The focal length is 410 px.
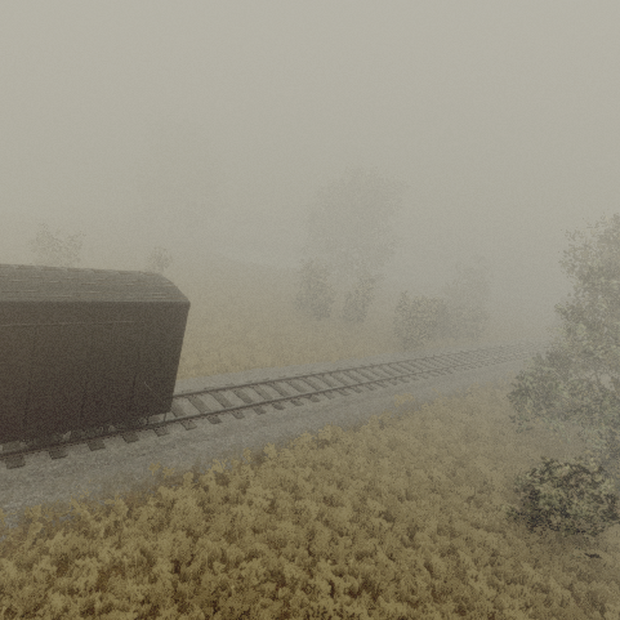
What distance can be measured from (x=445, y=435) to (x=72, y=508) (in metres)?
15.3

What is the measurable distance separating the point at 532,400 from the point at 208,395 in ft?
49.7

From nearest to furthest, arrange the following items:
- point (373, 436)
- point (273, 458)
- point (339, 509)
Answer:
point (339, 509) < point (273, 458) < point (373, 436)

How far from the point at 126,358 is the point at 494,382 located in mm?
24807

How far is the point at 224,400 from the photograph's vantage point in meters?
17.0

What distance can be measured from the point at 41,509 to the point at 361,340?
75.9ft

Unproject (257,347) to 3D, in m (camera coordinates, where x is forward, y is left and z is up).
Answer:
(24.65, 3.22, -2.14)

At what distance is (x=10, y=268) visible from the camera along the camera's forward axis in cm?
1047

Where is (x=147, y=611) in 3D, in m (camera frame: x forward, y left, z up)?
(9.08, 3.44, -6.26)

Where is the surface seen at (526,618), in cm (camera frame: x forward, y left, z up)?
(1123, -521, -742)

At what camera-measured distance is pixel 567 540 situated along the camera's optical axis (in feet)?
49.5

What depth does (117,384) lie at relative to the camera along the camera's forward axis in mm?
11578

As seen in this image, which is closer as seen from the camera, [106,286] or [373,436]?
[106,286]

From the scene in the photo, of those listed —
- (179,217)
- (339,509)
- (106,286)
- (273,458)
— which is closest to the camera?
(106,286)

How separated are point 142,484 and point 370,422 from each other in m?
10.3

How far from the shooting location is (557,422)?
1998 centimetres

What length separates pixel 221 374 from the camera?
20.0 metres

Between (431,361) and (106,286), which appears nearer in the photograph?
(106,286)

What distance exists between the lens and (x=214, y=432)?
1487 cm

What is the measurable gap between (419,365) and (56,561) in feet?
73.4

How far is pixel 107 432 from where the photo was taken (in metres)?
12.5

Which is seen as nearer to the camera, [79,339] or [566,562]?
[79,339]
